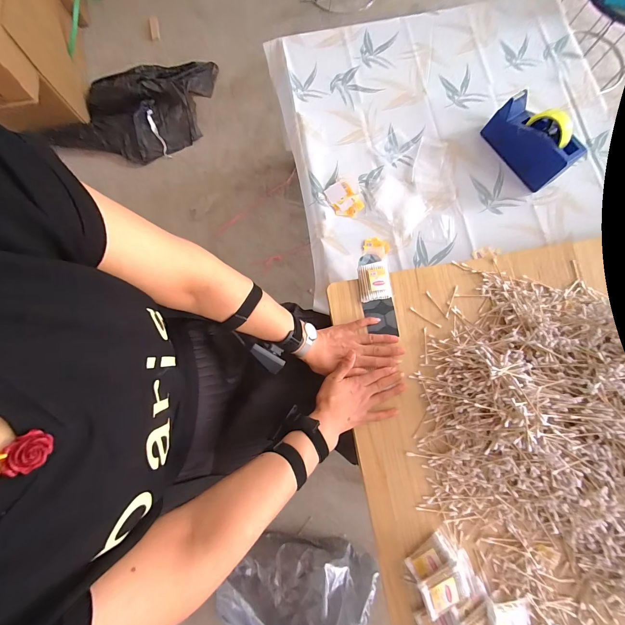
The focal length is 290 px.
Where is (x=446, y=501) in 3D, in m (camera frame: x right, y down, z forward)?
(0.238, 0.335, 0.511)

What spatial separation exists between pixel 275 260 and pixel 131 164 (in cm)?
78.1

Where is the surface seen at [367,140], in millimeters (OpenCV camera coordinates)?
(138, -434, 725)

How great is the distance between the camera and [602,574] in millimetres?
493

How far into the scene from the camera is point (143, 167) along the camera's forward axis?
124.7cm

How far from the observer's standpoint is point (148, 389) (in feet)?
0.862

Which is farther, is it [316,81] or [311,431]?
[316,81]

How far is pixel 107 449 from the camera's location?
210 millimetres

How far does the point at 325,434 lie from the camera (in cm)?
43.5

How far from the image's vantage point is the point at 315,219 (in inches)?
27.28

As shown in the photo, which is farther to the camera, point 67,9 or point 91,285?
point 67,9

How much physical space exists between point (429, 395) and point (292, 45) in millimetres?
947

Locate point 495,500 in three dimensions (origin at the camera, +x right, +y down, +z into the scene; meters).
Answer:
(0.325, 0.333, 0.511)

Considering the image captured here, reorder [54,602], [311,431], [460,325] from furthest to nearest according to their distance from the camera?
[460,325]
[311,431]
[54,602]

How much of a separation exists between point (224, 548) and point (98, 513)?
141mm

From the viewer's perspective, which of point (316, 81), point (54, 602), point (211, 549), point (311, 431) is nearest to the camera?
point (54, 602)

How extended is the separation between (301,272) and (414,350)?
62.9cm

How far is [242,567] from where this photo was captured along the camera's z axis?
0.863m

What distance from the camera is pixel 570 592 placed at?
0.496 m

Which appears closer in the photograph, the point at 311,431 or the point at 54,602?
the point at 54,602

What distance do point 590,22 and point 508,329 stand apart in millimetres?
1707

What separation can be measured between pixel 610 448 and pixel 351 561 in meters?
0.840

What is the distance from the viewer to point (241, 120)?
135.0cm
